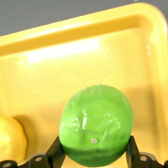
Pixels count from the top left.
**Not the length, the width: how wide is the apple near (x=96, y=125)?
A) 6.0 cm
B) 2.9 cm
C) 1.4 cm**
A

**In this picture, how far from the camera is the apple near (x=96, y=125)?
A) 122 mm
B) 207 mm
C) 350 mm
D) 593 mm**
A

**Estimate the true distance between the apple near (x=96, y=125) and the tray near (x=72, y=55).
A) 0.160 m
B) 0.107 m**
A

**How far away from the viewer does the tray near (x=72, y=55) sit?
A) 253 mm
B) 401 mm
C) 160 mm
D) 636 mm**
A

